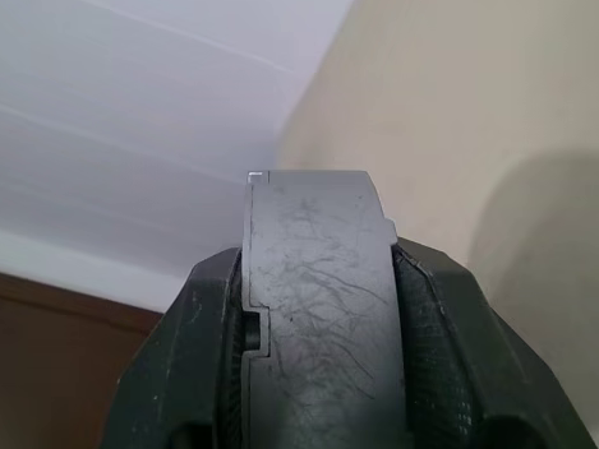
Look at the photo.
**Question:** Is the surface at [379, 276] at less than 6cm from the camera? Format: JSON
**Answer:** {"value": false}

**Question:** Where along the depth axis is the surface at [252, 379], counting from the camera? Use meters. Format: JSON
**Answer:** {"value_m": 0.073}

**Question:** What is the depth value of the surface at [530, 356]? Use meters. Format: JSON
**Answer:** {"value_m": 0.065}

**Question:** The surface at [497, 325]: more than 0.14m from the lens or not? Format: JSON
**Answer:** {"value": false}

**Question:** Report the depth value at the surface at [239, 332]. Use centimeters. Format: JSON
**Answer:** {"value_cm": 7.2}

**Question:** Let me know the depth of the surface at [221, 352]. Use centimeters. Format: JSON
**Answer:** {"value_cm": 6.2}

